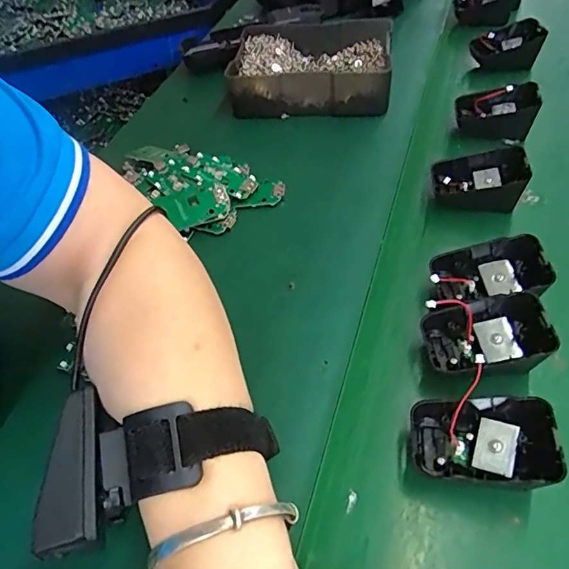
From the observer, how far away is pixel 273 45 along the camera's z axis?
509 millimetres

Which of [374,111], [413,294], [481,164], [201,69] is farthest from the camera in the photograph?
[201,69]

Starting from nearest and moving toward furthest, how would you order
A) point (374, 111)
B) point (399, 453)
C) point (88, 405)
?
point (88, 405), point (399, 453), point (374, 111)

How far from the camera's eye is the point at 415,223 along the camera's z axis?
1.271 ft

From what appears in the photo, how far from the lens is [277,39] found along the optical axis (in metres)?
0.513

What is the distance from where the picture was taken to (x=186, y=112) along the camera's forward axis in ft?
2.548

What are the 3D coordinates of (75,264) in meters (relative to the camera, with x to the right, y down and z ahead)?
(-0.108, -0.010, 0.244)

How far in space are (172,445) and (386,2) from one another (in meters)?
0.601

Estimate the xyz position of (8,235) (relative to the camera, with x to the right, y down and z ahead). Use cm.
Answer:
(-13.6, -2.4, 23.3)

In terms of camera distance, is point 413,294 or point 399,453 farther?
point 413,294

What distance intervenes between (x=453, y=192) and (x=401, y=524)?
0.245m

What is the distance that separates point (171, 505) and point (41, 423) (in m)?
0.149

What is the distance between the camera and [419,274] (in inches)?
13.76

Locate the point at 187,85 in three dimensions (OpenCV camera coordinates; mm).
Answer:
(-156, -319, 757)

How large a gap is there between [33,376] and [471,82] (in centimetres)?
49.9

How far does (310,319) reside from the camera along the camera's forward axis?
1.079 feet

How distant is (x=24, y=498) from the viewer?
0.893ft

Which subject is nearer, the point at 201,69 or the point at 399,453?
the point at 399,453

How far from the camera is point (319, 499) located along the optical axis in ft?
0.868

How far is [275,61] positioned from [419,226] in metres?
0.250

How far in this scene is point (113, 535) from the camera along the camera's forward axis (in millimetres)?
246

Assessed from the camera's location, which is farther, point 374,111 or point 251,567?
point 374,111

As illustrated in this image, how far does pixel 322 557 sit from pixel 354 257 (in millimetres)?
201
